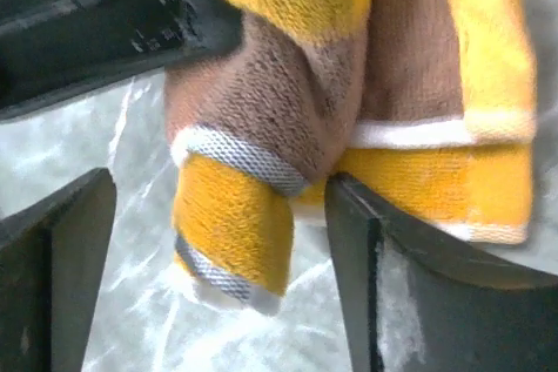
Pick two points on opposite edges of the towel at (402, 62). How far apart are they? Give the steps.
Physical span ~ 9.1 cm
Endpoints: (166, 80), (531, 53)
Apparent span = sqrt((531 - 166)**2 + (80 - 53)**2) = 366 px
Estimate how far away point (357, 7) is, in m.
0.120
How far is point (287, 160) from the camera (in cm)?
12.3
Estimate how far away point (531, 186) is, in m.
0.124
